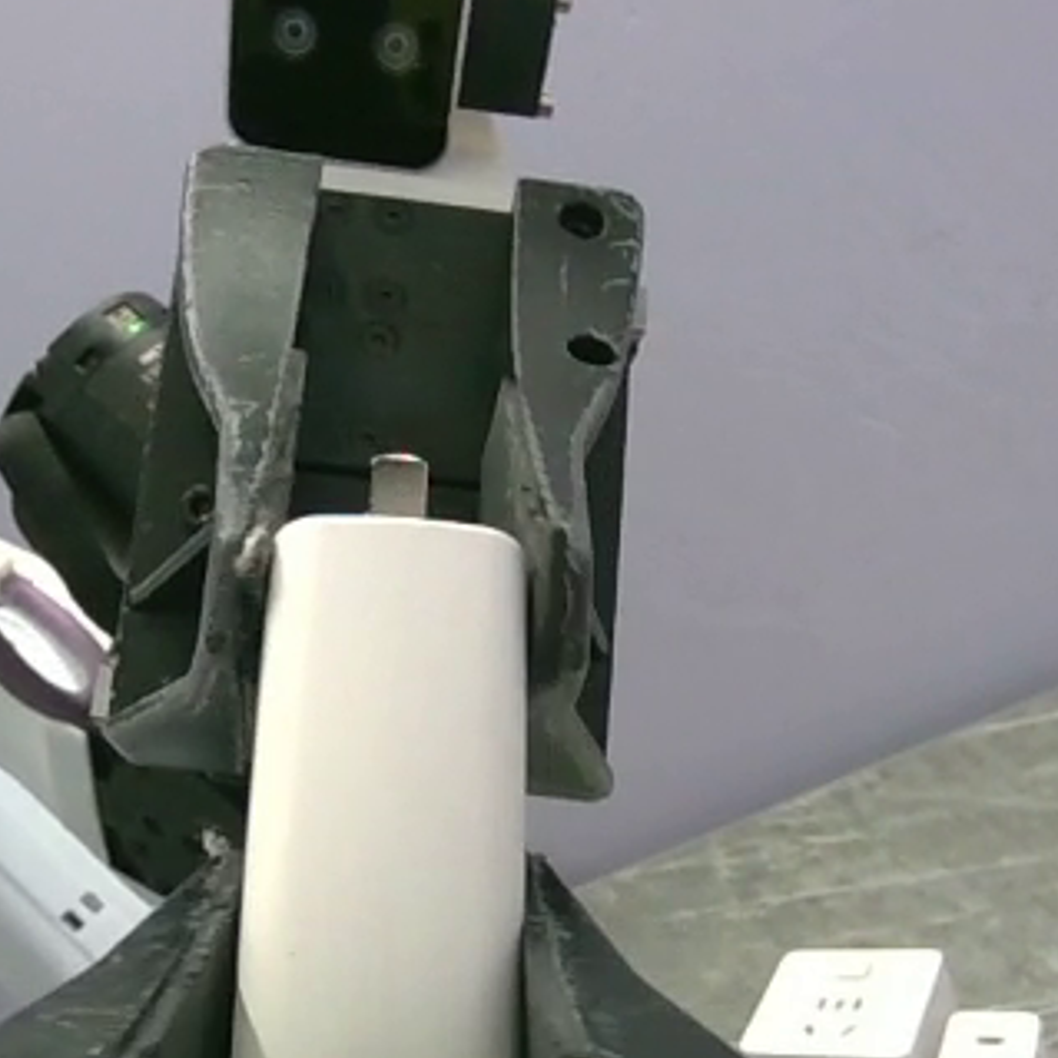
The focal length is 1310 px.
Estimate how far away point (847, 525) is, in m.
0.738
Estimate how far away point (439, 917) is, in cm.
11.1
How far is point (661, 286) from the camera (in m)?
0.686
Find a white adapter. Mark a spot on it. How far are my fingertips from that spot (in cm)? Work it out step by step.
Where the fingertips would meet: at (379, 891), depth ≈ 14.9 cm
White adapter: at (847, 1026), depth ≈ 44.2 cm
Ahead = object depth - fingertip depth = 44.2 - 14.9 = 29.3 cm
Right of the fingertips ≈ 14.8 cm
Down from the fingertips ≈ 8.3 cm
Total distance = sqrt(ahead^2 + right^2 + down^2) = sqrt(29.3^2 + 14.8^2 + 8.3^2) = 33.9 cm
